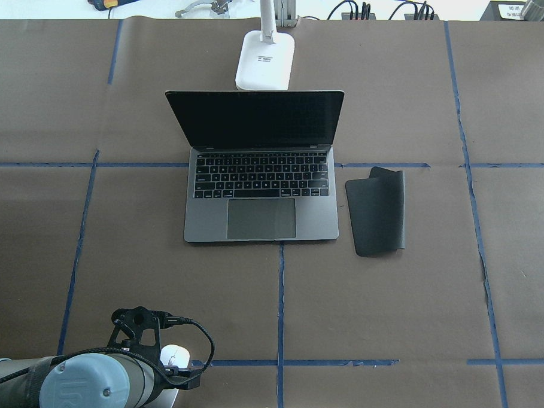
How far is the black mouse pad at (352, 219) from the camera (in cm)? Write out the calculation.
Endpoints: (345, 182), (359, 256)
Actual size ≈ 16.2 cm
Apparent size = √((359 - 345)² + (256 - 182)²) = 75 px
Focal length ≈ 420 px
Distance = focal length × actual size / apparent size = 420 × 16.2 / 75 = 90.7 cm
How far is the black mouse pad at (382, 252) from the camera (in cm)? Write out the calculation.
Endpoints: (359, 256), (404, 248)
Actual size ≈ 9.0 cm
Apparent size = √((404 - 359)² + (256 - 248)²) = 46 px
Distance = focal length × actual size / apparent size = 420 × 9.0 / 46 = 82.2 cm
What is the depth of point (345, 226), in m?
0.853
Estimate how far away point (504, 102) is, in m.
0.960
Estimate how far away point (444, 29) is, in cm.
103.2
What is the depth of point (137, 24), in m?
1.020
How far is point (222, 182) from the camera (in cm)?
87.0
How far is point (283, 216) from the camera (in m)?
0.850
